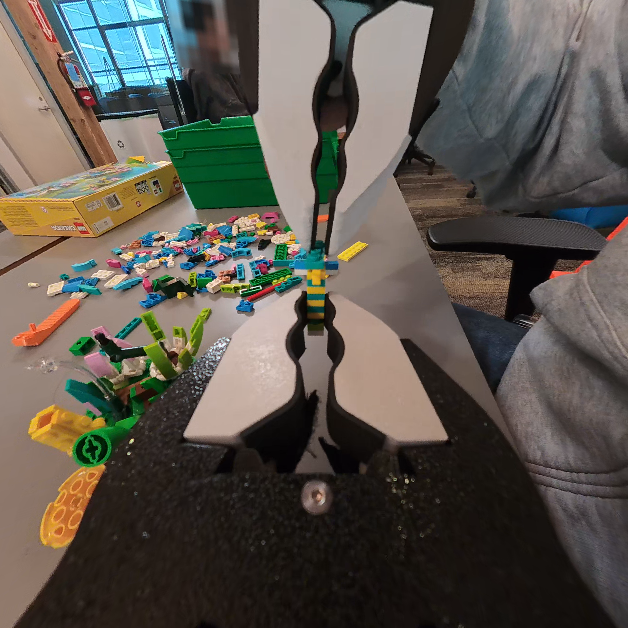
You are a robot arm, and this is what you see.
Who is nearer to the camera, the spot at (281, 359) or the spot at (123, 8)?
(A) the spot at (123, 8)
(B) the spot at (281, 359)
(B) the spot at (281, 359)
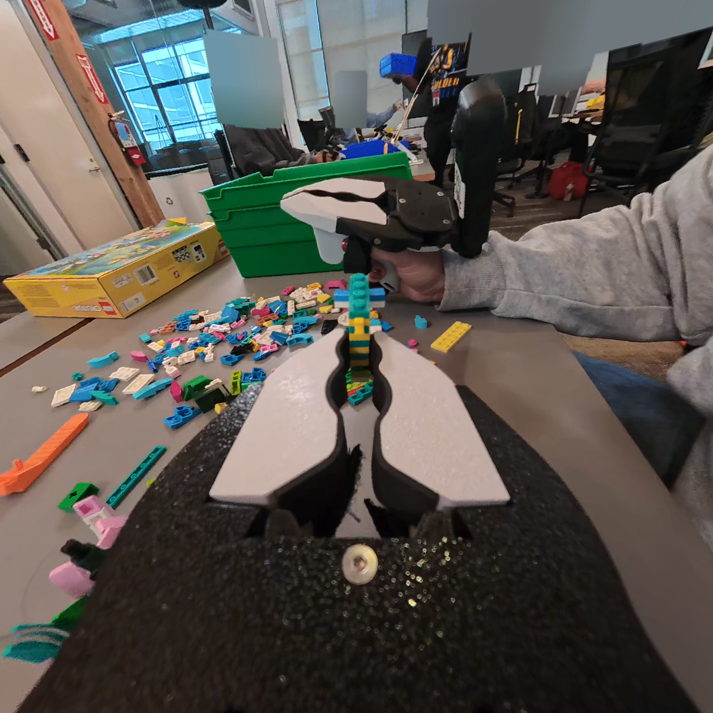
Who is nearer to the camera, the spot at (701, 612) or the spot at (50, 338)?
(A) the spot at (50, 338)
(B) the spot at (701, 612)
(B) the spot at (701, 612)
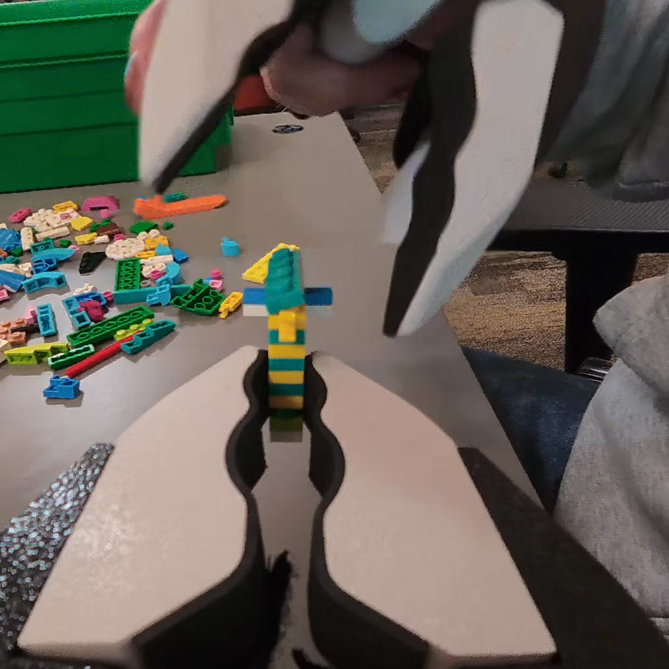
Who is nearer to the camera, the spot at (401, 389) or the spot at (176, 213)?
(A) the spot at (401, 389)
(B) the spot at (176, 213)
(A) the spot at (401, 389)
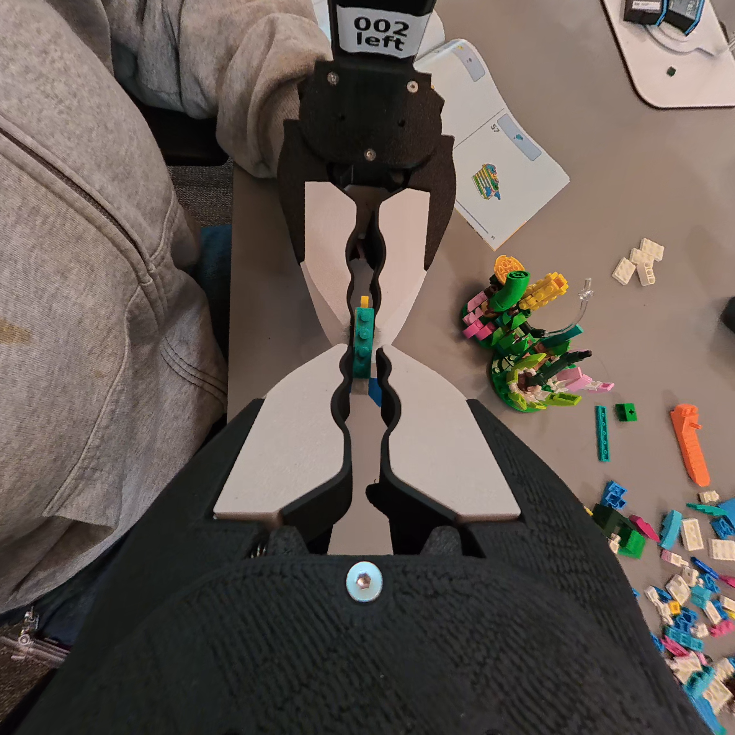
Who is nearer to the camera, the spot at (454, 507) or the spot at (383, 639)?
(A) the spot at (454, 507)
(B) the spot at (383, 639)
(B) the spot at (383, 639)
